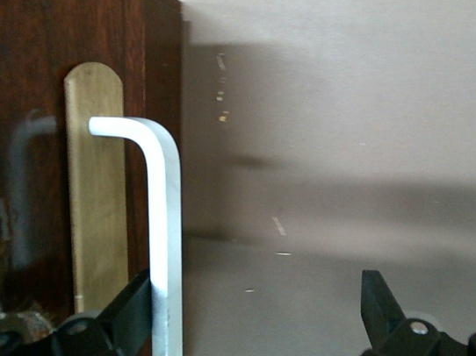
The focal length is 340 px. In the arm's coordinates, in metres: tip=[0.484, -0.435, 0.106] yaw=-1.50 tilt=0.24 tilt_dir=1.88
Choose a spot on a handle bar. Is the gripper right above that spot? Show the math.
Handle bar: pixel (164, 234)
Where the gripper would land: (303, 205)
Offset right in the picture ≈ -0.029 m
Offset up in the picture ≈ 0.033 m, after correcting for the viewing angle (in raw pixels, the point is below the landing spot)
Picture right, in the arm's axes = (cos(yaw), sin(yaw)) = (cos(-1.50), sin(-1.50)) = (0.071, -0.997)
Picture up, in the arm's axes = (-sin(yaw), cos(yaw)) = (0.997, 0.071)
Move = offset right × picture right + offset up × picture up = -0.029 × (0.071, -0.997) + 0.033 × (0.997, 0.071) = (0.031, 0.031) m
New position = tip + move = (0.484, -0.435) + (0.031, 0.031) = (0.515, -0.404) m
Distance to move = √(0.031² + 0.031²) = 0.044 m
Lined up (within 0.02 m)? 0.044 ≥ 0.02, so no
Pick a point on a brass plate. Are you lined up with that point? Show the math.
Brass plate: pixel (95, 185)
Where the gripper would land: (303, 205)
Offset right in the picture ≈ -0.070 m
Offset up in the picture ≈ 0.049 m
Picture right, in the arm's axes = (cos(yaw), sin(yaw)) = (cos(-1.50), sin(-1.50)) = (0.071, -0.997)
Picture up, in the arm's axes = (-sin(yaw), cos(yaw)) = (0.997, 0.071)
Move = offset right × picture right + offset up × picture up = -0.070 × (0.071, -0.997) + 0.049 × (0.997, 0.071) = (0.044, 0.073) m
New position = tip + move = (0.484, -0.435) + (0.044, 0.073) = (0.528, -0.362) m
Distance to move = √(0.044² + 0.073²) = 0.085 m
Lined up (within 0.02 m)? 0.085 ≥ 0.02, so no
